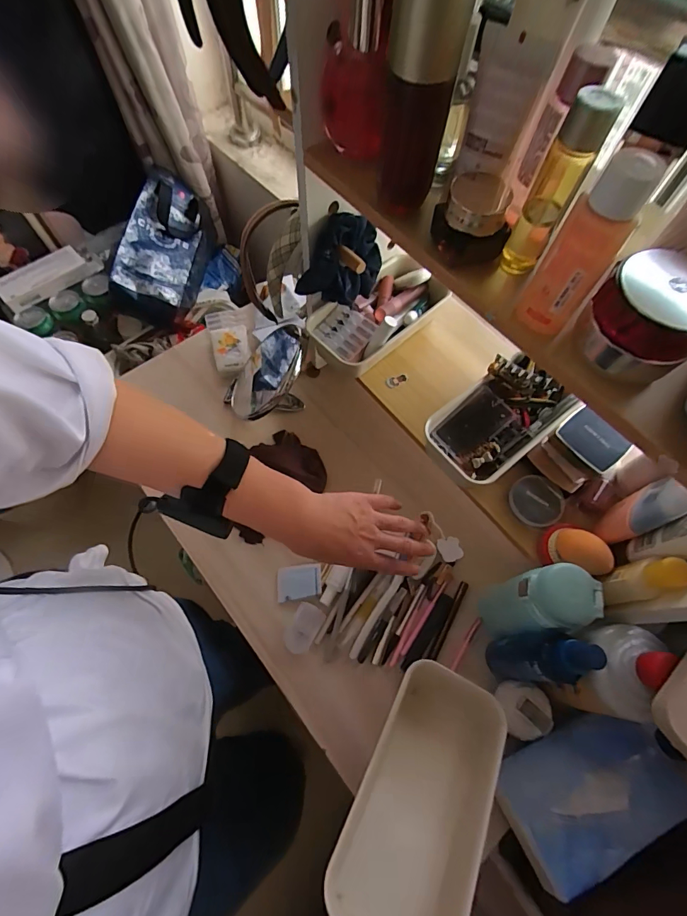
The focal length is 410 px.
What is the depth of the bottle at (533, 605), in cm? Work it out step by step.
Edge pixels: (479, 603), (603, 595)
True size: about 13.5 cm
Apparent size = sqrt((603 - 479)^2 + (603 - 595)^2) = 124 px
Distance from the camera = focal length * true size / apparent size = 410 * 13.5 / 124 = 44.6 cm
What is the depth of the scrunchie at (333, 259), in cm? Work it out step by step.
Edge pixels: (358, 215), (330, 302)
True size: about 10.7 cm
Apparent size = sqrt((358 - 330)^2 + (302 - 215)^2) = 91 px
Distance from the camera = focal length * true size / apparent size = 410 * 10.7 / 91 = 48.2 cm
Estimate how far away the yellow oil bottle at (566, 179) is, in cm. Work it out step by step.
Edge pixels: (606, 89), (510, 275)
True size: about 14.1 cm
Apparent size = sqrt((606 - 510)^2 + (275 - 89)^2) = 209 px
Distance from the camera = focal length * true size / apparent size = 410 * 14.1 / 209 = 27.7 cm
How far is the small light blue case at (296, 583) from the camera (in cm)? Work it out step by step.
Edge pixels: (276, 583), (321, 583)
True size: about 5.7 cm
Apparent size = 321 - 276 = 45 px
Distance from the camera = focal length * true size / apparent size = 410 * 5.7 / 45 = 51.9 cm
